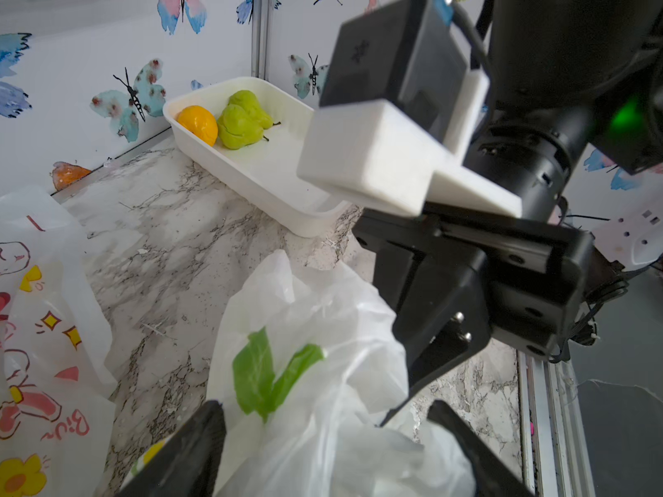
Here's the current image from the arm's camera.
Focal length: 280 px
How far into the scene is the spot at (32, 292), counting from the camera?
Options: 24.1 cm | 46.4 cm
24.1 cm
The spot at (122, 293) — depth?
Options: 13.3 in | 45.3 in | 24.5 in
13.3 in
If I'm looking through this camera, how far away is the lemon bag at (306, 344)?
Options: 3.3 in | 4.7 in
3.3 in
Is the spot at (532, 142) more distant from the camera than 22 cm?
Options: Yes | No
No
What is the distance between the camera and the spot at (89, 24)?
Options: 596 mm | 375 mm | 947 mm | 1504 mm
375 mm
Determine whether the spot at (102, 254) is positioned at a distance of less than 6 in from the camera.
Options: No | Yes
No
